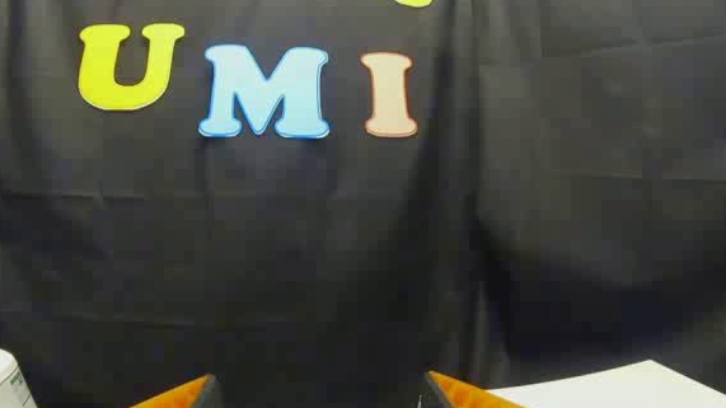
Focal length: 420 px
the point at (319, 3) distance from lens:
1.231 m
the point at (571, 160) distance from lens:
0.927 m
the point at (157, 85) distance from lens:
1.052 m
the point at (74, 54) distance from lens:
0.969 m
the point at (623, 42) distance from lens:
0.822 m
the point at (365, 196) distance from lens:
1.215 m
